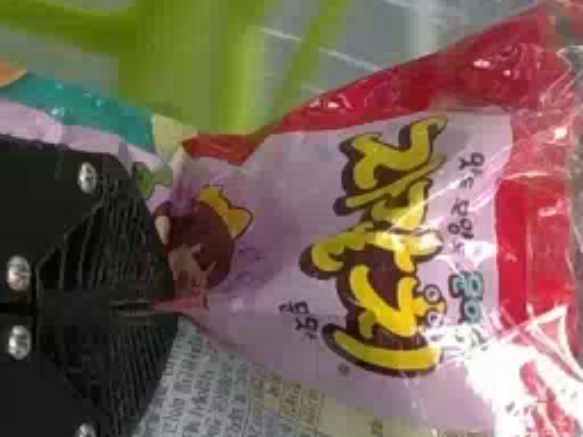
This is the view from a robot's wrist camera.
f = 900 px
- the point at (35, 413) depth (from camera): 0.143 m
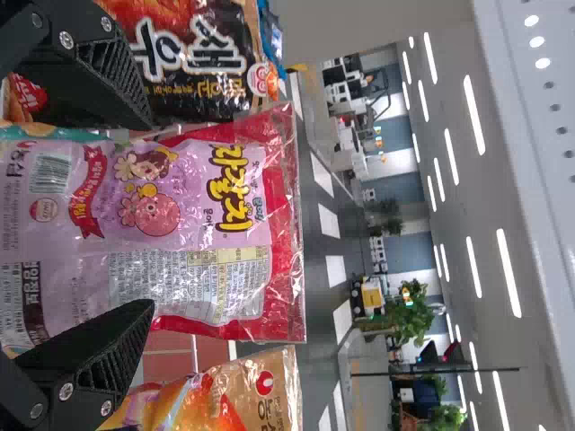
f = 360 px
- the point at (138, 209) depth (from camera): 0.211 m
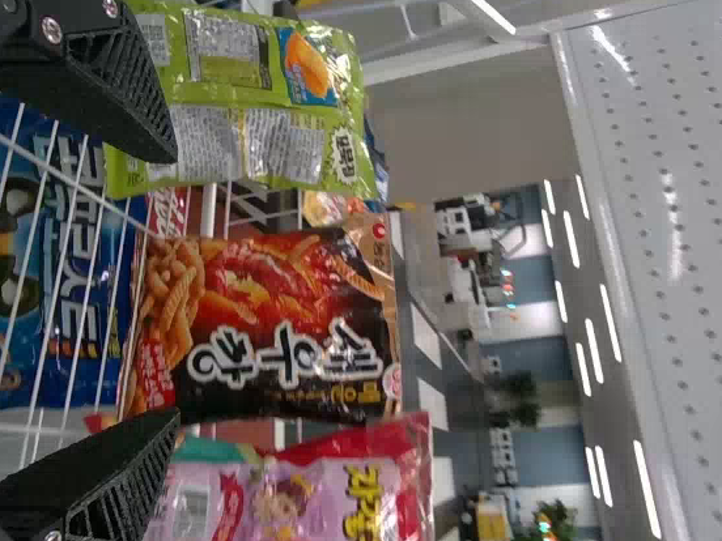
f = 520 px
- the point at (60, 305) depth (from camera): 0.397 m
